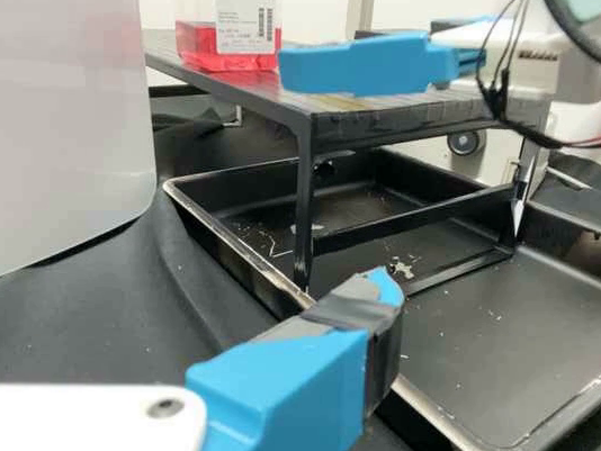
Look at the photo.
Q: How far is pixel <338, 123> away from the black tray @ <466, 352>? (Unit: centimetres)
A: Approx. 18.0 cm.
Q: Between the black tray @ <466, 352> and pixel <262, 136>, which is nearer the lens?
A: The black tray @ <466, 352>.
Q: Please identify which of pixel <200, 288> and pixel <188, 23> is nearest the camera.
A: Pixel <200, 288>.
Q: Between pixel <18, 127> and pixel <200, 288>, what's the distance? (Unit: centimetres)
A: Approx. 17.8 cm.
